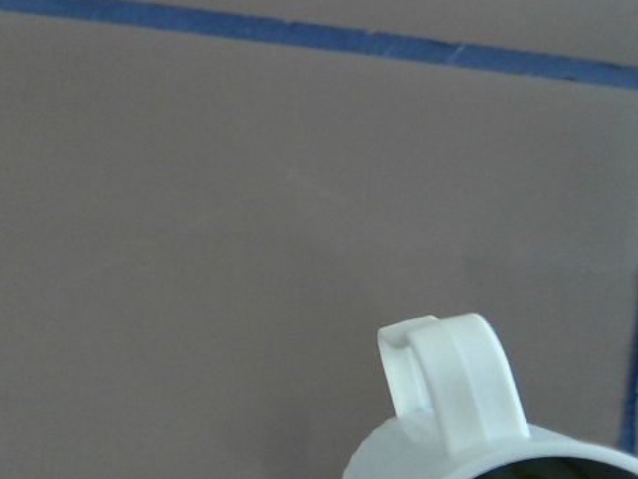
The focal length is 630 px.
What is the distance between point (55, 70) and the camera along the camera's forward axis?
0.770 ft

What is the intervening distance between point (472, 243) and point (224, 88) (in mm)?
113

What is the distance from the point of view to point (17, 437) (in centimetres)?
23.7

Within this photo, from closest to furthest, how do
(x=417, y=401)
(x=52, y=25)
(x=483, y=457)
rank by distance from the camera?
1. (x=483, y=457)
2. (x=417, y=401)
3. (x=52, y=25)

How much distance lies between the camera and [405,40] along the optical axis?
24.5cm

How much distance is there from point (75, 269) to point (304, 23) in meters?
0.127

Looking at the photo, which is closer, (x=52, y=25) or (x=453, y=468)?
(x=453, y=468)

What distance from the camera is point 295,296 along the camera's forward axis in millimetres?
244

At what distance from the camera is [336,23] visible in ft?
0.796

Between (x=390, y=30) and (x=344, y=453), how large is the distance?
16.4 cm

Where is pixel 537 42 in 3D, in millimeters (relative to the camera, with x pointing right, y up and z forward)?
(85, 76, 248)

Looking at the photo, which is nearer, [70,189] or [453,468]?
[453,468]

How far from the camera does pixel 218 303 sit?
24.2 cm

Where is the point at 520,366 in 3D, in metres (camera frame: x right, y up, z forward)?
(0.079, -0.050, 0.251)

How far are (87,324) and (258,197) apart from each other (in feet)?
0.263

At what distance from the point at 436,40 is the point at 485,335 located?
13.3cm

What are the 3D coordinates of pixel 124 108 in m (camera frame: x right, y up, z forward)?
(-0.073, 0.049, 0.237)

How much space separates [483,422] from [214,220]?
0.129m

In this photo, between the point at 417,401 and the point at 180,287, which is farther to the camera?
the point at 180,287

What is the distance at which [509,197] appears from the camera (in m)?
0.249

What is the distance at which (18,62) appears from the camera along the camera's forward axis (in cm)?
23.4

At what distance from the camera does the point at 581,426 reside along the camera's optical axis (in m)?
0.253

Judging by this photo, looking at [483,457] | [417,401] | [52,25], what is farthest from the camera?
[52,25]
